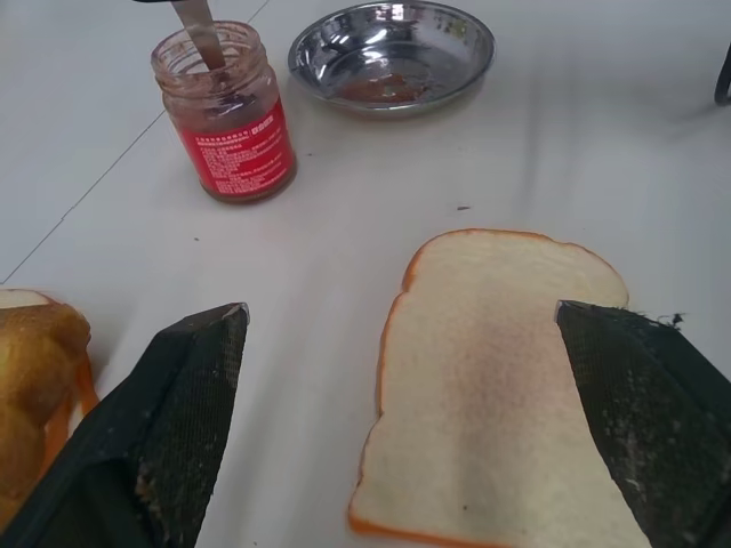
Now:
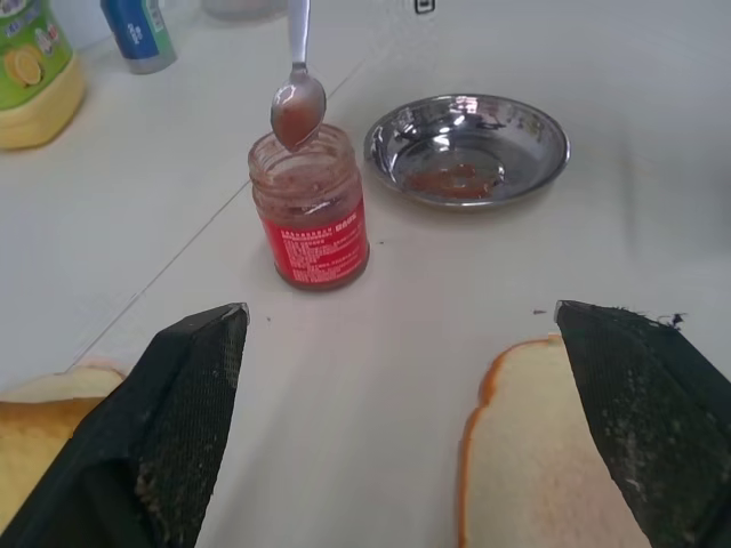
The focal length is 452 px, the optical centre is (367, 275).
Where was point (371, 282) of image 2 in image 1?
[299, 191]
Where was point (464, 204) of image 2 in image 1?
[391, 108]
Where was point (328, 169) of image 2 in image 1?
[235, 65]
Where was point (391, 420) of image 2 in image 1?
[318, 315]
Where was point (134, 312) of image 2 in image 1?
[55, 238]
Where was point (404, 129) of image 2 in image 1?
[331, 39]
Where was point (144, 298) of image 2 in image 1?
[65, 224]
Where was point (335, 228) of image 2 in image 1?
[251, 131]
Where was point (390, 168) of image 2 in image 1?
[317, 79]
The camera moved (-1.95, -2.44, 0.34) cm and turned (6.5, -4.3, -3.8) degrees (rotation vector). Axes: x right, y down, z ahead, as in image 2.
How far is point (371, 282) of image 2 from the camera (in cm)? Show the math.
In image 1: (299, 191)
Lens distortion: small
Corrected for the turn = (299, 191) rotated by (-6.5, 4.3, 3.8) degrees = (338, 241)
Shift in y = 241 - 282 = -41 px
Pixels from centre = 241 - 275 = -34 px
Depth = (focal length × move down - pixels from centre × move ahead) / shift = (452 × (-2.44) - (-34) × 0.34) / (-41) = (-1102.88 - (-11.56)) / (-41) = -1091.32 / (-41) = 26.6 cm
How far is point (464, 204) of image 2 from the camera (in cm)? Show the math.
In image 1: (391, 108)
Lens distortion: small
Corrected for the turn = (391, 108) rotated by (-6.5, 4.3, 3.8) degrees = (433, 166)
Shift in y = 166 - 204 = -38 px
Pixels from centre = 166 - 275 = -109 px
Depth = (focal length × move down - pixels from centre × move ahead) / shift = (452 × (-2.44) - (-109) × 0.34) / (-38) = (-1102.88 - (-37.06)) / (-38) = -1065.82 / (-38) = 28.0 cm
